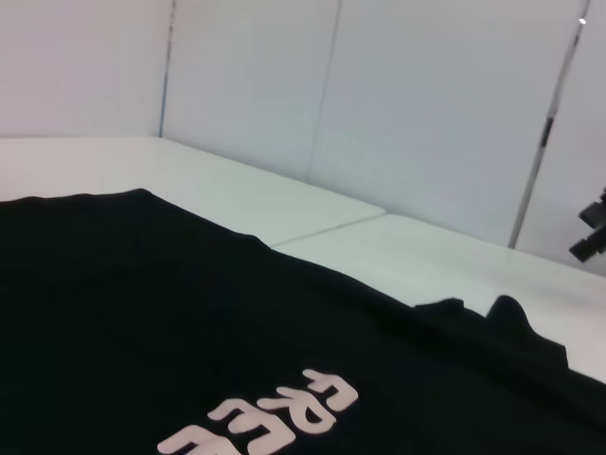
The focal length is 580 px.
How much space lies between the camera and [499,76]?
2.776ft

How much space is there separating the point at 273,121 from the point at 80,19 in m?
0.37

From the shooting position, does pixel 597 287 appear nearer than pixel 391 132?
Yes

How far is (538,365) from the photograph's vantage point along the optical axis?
0.47 m

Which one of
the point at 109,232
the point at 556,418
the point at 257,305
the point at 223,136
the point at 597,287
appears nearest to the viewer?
the point at 556,418

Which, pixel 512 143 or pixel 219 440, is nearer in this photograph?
pixel 219 440

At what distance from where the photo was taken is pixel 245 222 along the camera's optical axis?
2.518 ft

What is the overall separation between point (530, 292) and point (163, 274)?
0.43m

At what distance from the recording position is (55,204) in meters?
0.68

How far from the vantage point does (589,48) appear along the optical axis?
30.66 inches

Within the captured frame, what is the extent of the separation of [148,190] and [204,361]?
46.0 cm

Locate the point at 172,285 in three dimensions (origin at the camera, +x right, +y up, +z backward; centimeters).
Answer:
(-11.4, -5.0, -53.1)

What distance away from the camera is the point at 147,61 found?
3.738 feet

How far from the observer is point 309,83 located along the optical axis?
3.337 feet

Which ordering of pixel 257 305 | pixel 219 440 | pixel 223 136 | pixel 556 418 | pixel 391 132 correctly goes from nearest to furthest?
1. pixel 219 440
2. pixel 556 418
3. pixel 257 305
4. pixel 391 132
5. pixel 223 136

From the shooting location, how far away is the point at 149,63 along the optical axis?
3.756 ft

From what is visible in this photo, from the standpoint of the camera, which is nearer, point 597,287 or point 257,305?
point 257,305

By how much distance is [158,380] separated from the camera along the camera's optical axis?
1.267 feet

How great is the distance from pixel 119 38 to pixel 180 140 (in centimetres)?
22.6

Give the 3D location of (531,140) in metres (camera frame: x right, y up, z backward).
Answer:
(0.338, 0.130, -0.836)

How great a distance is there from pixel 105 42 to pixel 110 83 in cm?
7.5

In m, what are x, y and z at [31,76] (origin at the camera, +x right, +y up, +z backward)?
(-0.441, 0.259, -0.971)

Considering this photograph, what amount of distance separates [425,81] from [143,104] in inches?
22.46
